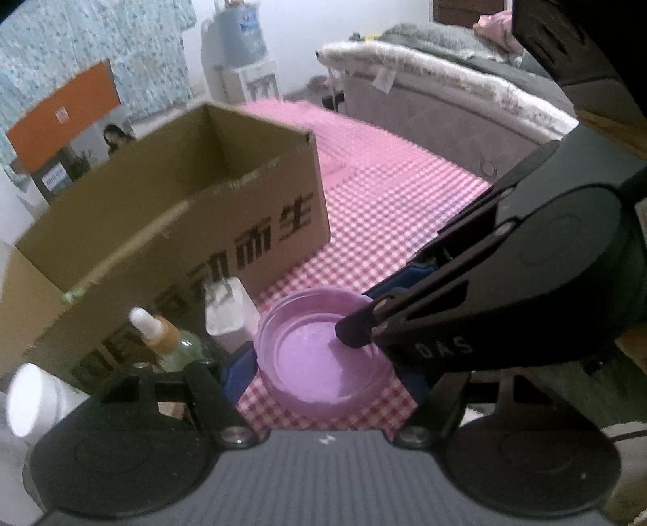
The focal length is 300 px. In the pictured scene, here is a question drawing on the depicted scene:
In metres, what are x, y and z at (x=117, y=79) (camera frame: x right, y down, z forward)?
(-1.132, -1.067, 1.068)

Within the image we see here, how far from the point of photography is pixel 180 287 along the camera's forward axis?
18.7 centimetres

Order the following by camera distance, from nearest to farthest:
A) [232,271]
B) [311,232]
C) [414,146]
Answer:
[232,271] → [311,232] → [414,146]

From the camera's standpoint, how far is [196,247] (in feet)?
0.585

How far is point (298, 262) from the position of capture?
0.263 meters

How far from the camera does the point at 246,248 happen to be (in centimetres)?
21.0

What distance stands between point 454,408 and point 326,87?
7.133ft

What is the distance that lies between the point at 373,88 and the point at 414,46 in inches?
6.37

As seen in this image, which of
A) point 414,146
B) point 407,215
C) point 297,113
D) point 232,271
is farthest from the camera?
point 297,113

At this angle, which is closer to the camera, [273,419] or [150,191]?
[273,419]

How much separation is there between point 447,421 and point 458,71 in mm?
616

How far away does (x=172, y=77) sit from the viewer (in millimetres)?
1272

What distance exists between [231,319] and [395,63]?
2.049 feet

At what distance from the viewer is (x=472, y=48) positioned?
0.603 metres

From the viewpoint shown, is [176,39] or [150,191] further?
[176,39]

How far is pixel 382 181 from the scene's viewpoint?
0.325 m

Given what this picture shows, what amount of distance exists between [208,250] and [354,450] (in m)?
0.164

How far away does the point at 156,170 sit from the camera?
309mm

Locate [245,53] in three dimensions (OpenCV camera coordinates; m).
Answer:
(-0.446, -1.229, 1.283)

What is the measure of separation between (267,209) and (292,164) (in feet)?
0.117

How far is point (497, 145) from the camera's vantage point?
1.560 ft

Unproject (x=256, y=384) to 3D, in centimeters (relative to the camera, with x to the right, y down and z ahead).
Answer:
(-5.1, 7.6, 20.4)
